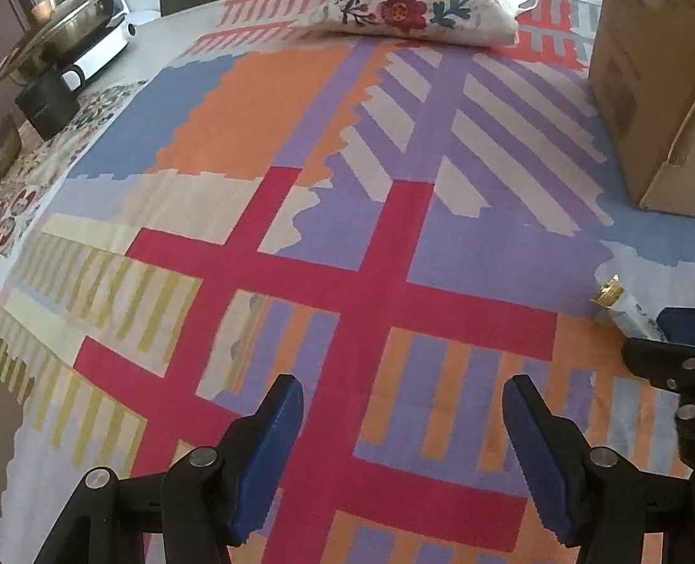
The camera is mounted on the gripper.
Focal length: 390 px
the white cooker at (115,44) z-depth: 50.1 centimeters
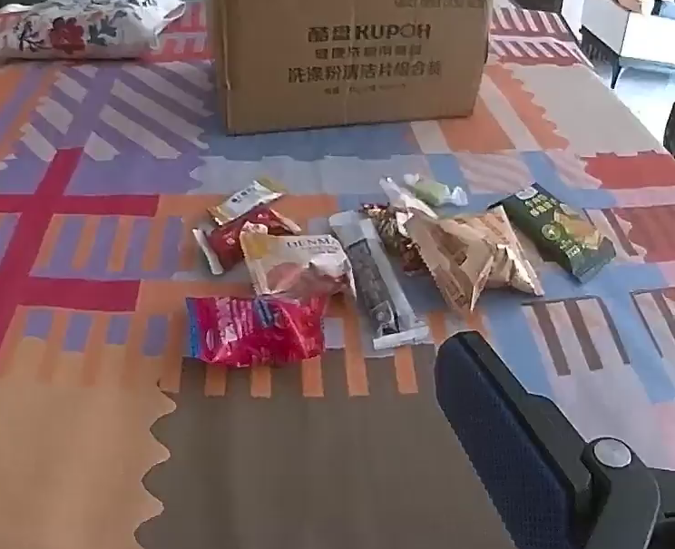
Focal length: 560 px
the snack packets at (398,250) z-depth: 35.0 centimeters
